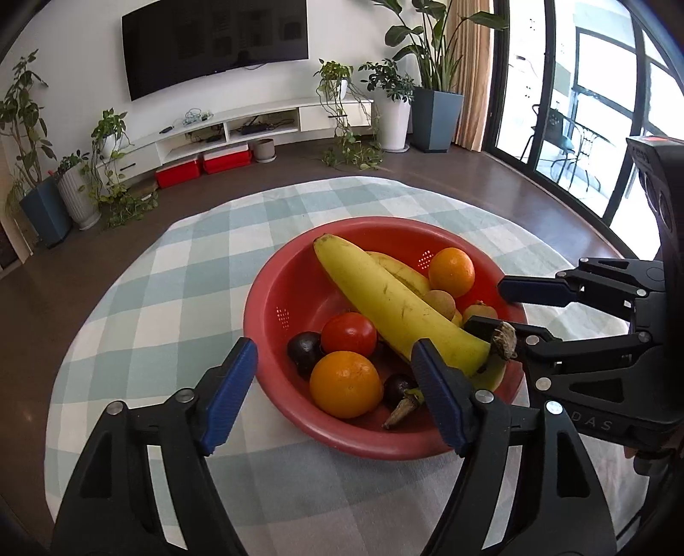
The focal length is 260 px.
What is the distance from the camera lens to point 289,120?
188.3cm

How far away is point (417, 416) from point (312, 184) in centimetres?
39.2

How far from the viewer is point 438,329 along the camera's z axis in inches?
5.83

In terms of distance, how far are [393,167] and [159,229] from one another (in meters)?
1.583

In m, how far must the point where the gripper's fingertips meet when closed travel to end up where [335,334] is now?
0.034

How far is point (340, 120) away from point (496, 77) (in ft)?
5.850

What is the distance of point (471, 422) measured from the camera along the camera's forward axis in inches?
2.38

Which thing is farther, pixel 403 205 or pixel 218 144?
pixel 218 144

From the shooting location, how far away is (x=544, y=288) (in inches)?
5.85

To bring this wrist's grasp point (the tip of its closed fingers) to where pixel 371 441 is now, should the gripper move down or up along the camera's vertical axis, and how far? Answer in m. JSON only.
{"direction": "down", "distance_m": 0.046}

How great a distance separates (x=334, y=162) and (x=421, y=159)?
2.483 feet

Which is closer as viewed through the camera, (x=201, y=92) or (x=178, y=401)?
(x=178, y=401)

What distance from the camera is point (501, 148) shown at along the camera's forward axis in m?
2.151

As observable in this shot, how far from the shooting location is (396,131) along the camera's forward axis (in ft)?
6.265

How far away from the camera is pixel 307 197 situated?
0.397 m

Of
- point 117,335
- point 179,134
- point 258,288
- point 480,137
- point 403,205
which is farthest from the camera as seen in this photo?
point 480,137

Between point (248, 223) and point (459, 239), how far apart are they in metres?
0.274

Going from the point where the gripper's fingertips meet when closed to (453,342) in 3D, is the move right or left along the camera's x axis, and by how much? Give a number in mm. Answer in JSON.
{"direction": "right", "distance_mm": 69}

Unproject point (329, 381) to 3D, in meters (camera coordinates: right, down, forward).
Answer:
(-0.003, 0.058, 0.137)

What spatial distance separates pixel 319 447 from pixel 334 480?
0.091 ft

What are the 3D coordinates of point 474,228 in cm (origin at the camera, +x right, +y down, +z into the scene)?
(19.6, -6.6, 32.7)

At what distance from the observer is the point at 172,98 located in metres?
1.352

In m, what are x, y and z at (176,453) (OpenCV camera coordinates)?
(-0.039, 0.044, 0.046)

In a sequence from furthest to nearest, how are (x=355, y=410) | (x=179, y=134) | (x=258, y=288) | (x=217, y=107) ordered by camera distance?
1. (x=217, y=107)
2. (x=179, y=134)
3. (x=258, y=288)
4. (x=355, y=410)

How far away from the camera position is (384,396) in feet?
0.530

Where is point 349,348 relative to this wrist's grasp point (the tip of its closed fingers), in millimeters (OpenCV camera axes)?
(10, 11, 31)
